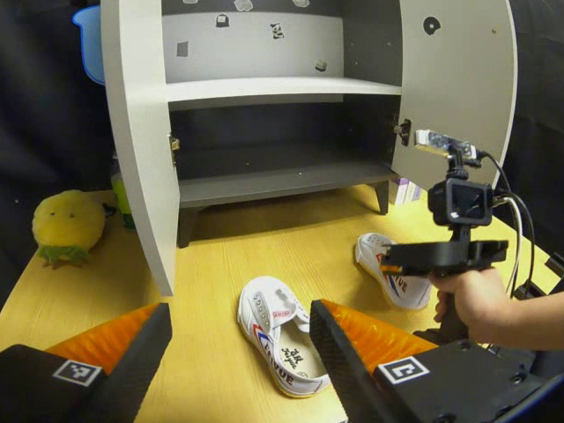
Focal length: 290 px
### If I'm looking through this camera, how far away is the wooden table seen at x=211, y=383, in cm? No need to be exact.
29 centimeters

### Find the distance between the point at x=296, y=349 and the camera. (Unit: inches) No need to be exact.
13 inches

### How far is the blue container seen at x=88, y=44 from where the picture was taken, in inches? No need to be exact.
19 inches

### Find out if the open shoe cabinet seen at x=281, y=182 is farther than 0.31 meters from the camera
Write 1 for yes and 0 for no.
1

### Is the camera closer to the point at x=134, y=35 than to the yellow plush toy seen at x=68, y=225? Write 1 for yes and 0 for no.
1

